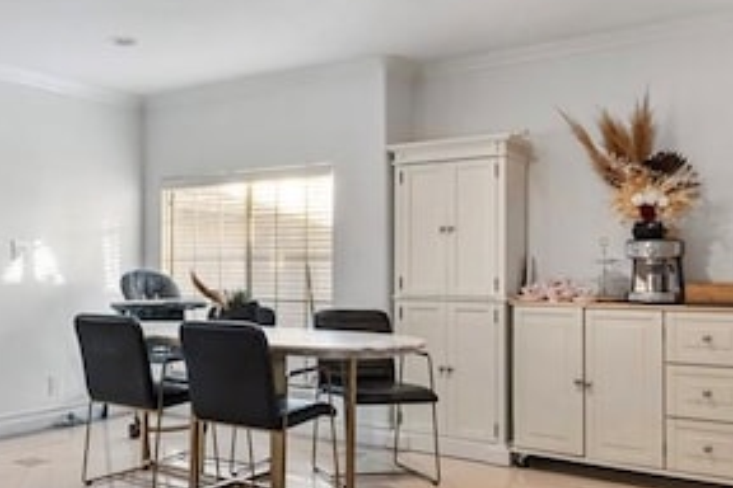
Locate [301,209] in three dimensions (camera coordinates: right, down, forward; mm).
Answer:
(-482, -243, 5805)

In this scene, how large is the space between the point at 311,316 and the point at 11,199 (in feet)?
7.33

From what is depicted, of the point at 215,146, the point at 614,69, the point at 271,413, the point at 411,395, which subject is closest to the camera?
the point at 271,413

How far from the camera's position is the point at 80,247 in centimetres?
585

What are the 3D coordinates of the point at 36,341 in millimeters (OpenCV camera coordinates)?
(-2334, 695, 5461)

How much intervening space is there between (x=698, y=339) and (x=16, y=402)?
4.17 metres

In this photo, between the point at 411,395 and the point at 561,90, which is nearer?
the point at 411,395

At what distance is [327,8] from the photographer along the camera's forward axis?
14.4 ft

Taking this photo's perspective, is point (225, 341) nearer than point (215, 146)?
Yes

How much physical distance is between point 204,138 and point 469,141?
84.4 inches

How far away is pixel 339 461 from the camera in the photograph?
15.9 feet

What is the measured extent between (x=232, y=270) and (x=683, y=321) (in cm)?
303

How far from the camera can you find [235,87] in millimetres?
6026

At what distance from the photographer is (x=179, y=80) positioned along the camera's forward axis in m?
5.88

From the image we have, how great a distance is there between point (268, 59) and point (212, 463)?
8.68ft

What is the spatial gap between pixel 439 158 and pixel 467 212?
39 centimetres

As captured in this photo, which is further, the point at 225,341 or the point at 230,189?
the point at 230,189

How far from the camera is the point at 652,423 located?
4631mm

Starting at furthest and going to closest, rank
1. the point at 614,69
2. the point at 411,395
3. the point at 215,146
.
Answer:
the point at 215,146 > the point at 614,69 > the point at 411,395

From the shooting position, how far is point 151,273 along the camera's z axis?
5717 mm

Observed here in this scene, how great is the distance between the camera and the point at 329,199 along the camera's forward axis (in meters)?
5.69

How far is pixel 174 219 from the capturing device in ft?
20.8

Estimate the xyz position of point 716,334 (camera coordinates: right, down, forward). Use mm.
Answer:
(1731, 464, 4513)
